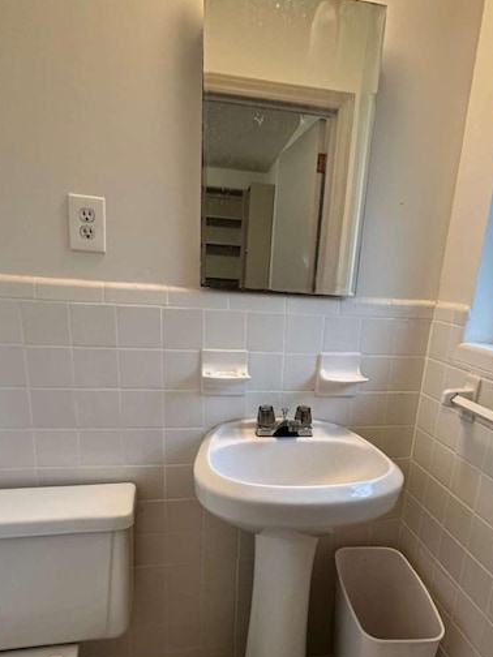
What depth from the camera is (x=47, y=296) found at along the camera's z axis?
110 centimetres

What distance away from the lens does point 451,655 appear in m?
1.00

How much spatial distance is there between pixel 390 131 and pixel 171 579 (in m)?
1.36

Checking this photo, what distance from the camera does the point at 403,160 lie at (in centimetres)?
121

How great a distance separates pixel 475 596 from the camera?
94 centimetres

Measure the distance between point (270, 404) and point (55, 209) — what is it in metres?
0.69

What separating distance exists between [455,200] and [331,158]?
1.18 ft

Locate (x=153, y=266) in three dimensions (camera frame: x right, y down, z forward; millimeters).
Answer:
(-218, -133, 1139)

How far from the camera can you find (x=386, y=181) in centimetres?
121

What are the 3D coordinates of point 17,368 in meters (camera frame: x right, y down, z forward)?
(-0.54, 0.11, 1.11)

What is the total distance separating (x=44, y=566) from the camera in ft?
3.27

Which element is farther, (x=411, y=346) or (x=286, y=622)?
(x=411, y=346)

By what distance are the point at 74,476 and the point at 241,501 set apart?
57cm

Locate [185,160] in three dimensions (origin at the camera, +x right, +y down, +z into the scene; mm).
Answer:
(-132, -368, 1129)

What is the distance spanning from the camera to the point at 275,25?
3.70 feet

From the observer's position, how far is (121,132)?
1.11 meters

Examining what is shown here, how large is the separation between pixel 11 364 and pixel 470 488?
115 centimetres

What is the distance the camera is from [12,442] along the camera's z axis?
1.13m

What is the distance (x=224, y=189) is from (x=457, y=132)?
0.63m
